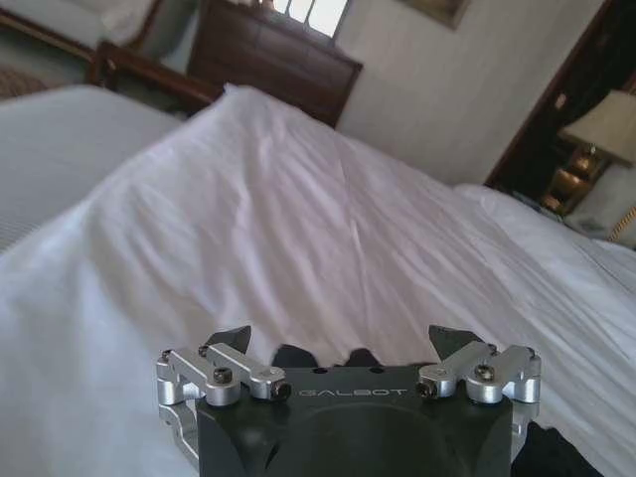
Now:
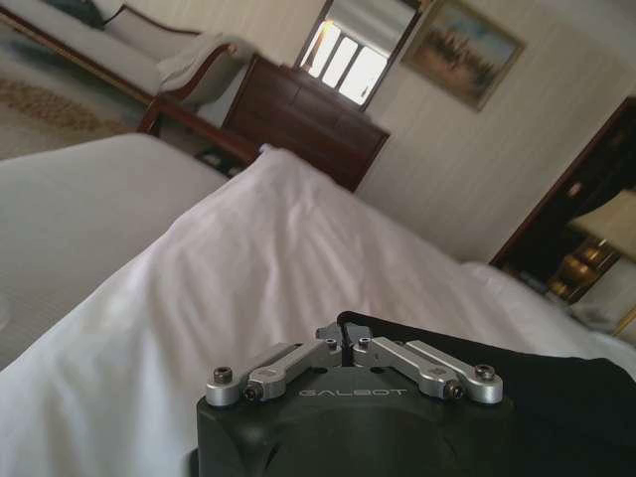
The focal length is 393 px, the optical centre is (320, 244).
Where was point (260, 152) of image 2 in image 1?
[222, 90]
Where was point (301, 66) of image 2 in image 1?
[261, 2]
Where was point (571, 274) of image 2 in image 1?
[564, 187]
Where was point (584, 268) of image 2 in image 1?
[576, 180]
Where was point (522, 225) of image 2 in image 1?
[509, 145]
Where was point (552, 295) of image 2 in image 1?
[545, 210]
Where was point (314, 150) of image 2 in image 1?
[286, 92]
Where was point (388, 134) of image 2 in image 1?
[361, 64]
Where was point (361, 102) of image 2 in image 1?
[331, 34]
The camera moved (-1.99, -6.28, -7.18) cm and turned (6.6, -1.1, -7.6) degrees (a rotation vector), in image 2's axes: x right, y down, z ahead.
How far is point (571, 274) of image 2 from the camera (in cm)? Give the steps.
Same point in image 1: (564, 187)
Lens distortion: small
Without the rotation = (564, 187) rotated by (-6.6, 1.1, 7.6) degrees = (576, 265)
Shift in y = 265 - 274 = -9 px, too small to triangulate
Depth ≈ 235.5 cm
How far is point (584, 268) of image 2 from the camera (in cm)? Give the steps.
Same point in image 1: (576, 180)
Lens distortion: small
Without the rotation = (576, 180) rotated by (-6.6, 1.1, 7.6) degrees = (588, 260)
Shift in y = 260 - 268 = -8 px, too small to triangulate
Depth ≈ 231.6 cm
